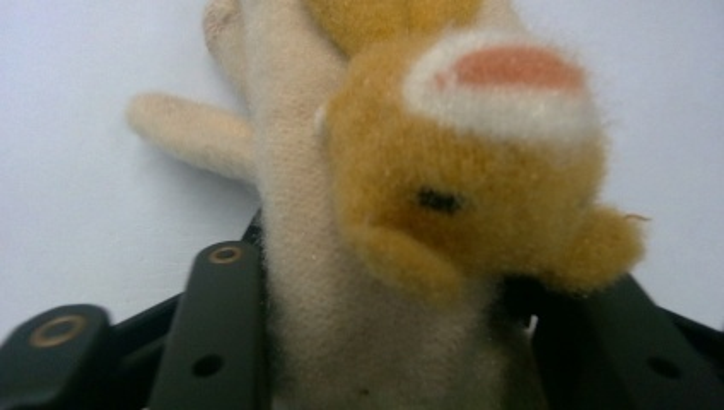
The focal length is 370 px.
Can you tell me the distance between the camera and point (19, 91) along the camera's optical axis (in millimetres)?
119

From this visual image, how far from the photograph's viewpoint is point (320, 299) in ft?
0.239

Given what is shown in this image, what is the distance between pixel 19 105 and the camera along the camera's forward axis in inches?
4.64

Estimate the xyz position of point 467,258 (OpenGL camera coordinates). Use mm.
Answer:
(19, -10, -66)

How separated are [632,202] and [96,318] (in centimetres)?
14.7

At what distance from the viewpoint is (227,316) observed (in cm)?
6.3

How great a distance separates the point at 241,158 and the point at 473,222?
6.0 centimetres

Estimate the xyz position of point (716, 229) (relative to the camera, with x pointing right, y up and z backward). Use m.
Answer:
(0.115, -0.008, -0.120)

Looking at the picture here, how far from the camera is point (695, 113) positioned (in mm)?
130

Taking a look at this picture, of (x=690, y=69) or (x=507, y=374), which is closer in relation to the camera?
(x=507, y=374)

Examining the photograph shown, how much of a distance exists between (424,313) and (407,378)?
1.4 cm

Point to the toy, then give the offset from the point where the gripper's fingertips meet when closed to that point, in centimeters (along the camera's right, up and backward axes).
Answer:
[410,212], offset (-0.2, 0.1, 4.9)

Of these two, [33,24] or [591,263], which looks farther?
[33,24]

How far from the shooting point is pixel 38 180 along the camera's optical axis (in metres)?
0.113

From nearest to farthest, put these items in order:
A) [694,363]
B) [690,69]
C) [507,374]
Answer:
[694,363]
[507,374]
[690,69]

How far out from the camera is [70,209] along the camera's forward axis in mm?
111

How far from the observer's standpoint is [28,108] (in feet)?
0.387

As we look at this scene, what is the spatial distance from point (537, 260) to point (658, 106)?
0.107 m
